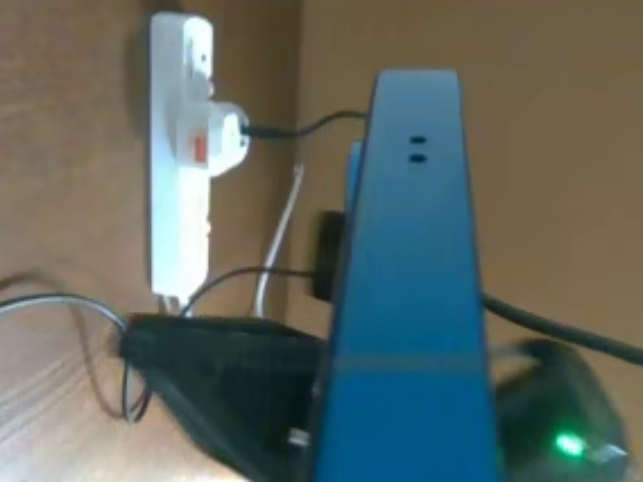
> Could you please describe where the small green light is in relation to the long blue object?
The green light is to the right of the lower part of the blue object.
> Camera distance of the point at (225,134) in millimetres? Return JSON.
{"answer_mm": 537}
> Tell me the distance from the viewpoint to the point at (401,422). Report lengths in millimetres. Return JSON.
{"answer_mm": 78}
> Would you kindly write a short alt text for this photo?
A blurry close-up of a blue bar-shaped object with black parts and cables around it, near a white power strip.
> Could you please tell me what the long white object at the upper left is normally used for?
Supplying power to several plugs
